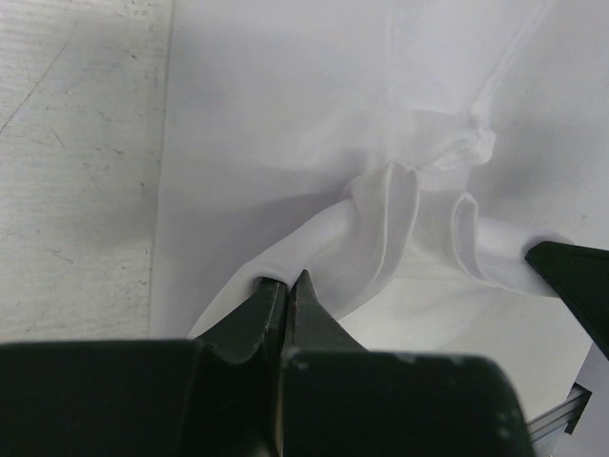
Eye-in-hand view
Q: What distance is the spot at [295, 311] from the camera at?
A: 3.8 inches
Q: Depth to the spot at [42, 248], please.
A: 6.3 inches
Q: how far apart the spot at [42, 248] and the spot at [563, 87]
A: 14.4 inches
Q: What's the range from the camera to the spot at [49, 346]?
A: 1.3 inches
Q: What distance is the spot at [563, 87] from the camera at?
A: 11.5 inches
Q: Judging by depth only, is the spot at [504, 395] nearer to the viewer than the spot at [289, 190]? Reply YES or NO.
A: YES
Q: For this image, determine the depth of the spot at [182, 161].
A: 6.9 inches
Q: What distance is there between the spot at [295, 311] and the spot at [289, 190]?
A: 4.7 inches
